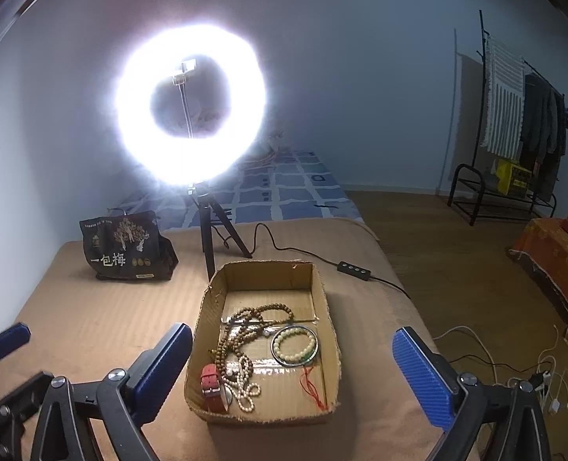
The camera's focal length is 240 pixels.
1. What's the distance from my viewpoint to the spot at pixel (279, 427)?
It's 21.9 cm away.
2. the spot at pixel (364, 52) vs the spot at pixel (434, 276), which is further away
The spot at pixel (364, 52) sits farther back.
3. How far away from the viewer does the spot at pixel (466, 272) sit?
Its depth is about 93.6 cm.
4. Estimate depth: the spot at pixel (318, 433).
Looks like 21.0 cm.
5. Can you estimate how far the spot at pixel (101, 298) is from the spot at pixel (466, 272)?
Close to 141.2 cm.
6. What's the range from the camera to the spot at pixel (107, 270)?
44.6 cm or so.
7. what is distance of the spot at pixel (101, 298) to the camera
40.5 cm, roughly.
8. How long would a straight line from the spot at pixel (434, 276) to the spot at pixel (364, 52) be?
Close to 150.4 cm.
